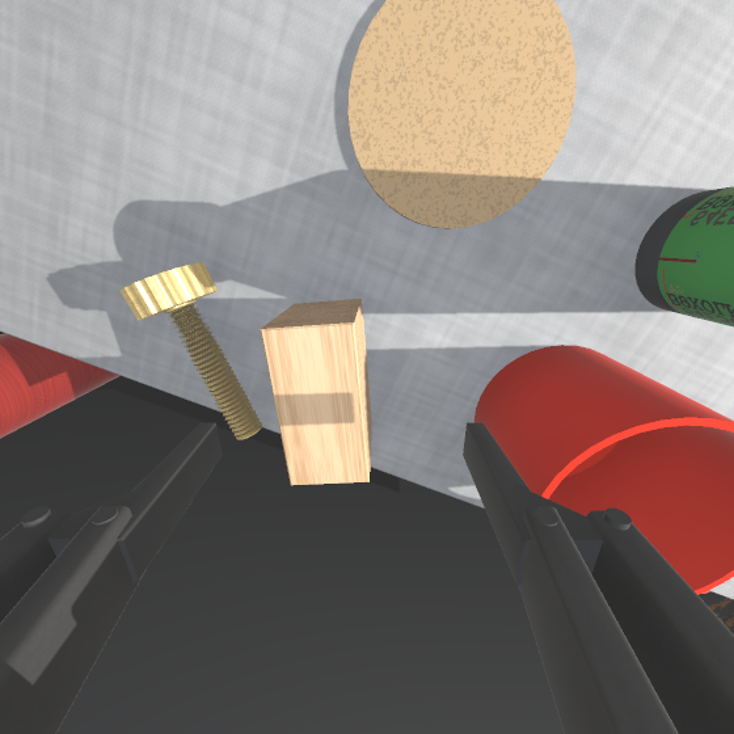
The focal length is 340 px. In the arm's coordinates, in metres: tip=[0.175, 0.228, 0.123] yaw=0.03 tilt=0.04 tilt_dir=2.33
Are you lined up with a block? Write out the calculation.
Block: at (321, 391)
Spot straight below the gripper: (348, 404)
Error right in the picture ≈ -0.011 m
Error up in the picture ≈ 0.005 m
Picture right, in the arm's axes = (cos(yaw), sin(yaw)) = (cos(0.03), sin(0.03)) = (1.000, 0.030)
Picture up, in the arm's axes = (-sin(yaw), cos(yaw)) = (-0.030, 1.000)
Move = error right × picture right + error up × picture up = -0.011 × (1.000, 0.030) + 0.005 × (-0.030, 1.000) = (-0.011, 0.005) m
New position = tip + move = (0.175, 0.228) + (-0.011, 0.005) = (0.164, 0.233) m
Distance to move = √((-0.011)² + 0.005²) = 0.012 m
Lined up (within 0.02 m)? 0.012 < 0.02, so yes
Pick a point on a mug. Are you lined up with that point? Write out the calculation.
Mug: at (633, 475)
Spot straight below the gripper: (348, 404)
Error right in the picture ≈ 0.151 m
Error up in the picture ≈ -0.058 m
Picture right, in the arm's axes = (cos(yaw), sin(yaw)) = (cos(0.03), sin(0.03)) = (1.000, 0.030)
Picture up, in the arm's axes = (-sin(yaw), cos(yaw)) = (-0.030, 1.000)
Move = error right × picture right + error up × picture up = 0.151 × (1.000, 0.030) + (-0.058) × (-0.030, 1.000) = (0.153, -0.053) m
New position = tip + move = (0.175, 0.228) + (0.153, -0.053) = (0.328, 0.175) m
Distance to move = √(0.153² + (-0.053)²) = 0.162 m
Lined up (within 0.02 m)? 0.162 ≥ 0.02, so no
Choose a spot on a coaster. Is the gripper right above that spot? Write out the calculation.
Coaster: at (460, 105)
Spot straight below the gripper: (348, 404)
Error right in the picture ≈ 0.048 m
Error up in the picture ≈ 0.118 m
Picture right, in the arm's axes = (cos(yaw), sin(yaw)) = (cos(0.03), sin(0.03)) = (1.000, 0.030)
Picture up, in the arm's axes = (-sin(yaw), cos(yaw)) = (-0.030, 1.000)
Move = error right × picture right + error up × picture up = 0.048 × (1.000, 0.030) + 0.118 × (-0.030, 1.000) = (0.044, 0.119) m
New position = tip + move = (0.175, 0.228) + (0.044, 0.119) = (0.219, 0.347) m
Distance to move = √(0.044² + 0.119²) = 0.127 m
Lined up (within 0.02 m)? 0.127 ≥ 0.02, so no
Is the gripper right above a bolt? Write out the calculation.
Bolt: at (198, 338)
Spot straight below the gripper: (348, 404)
Error right in the picture ≈ -0.076 m
Error up in the picture ≈ 0.018 m
Picture right, in the arm's axes = (cos(yaw), sin(yaw)) = (cos(0.03), sin(0.03)) = (1.000, 0.030)
Picture up, in the arm's axes = (-sin(yaw), cos(yaw)) = (-0.030, 1.000)
Move = error right × picture right + error up × picture up = -0.076 × (1.000, 0.030) + 0.018 × (-0.030, 1.000) = (-0.077, 0.016) m
New position = tip + move = (0.175, 0.228) + (-0.077, 0.016) = (0.098, 0.244) m
Distance to move = √((-0.077)² + 0.016²) = 0.079 m
Lined up (within 0.02 m)? 0.079 ≥ 0.02, so no
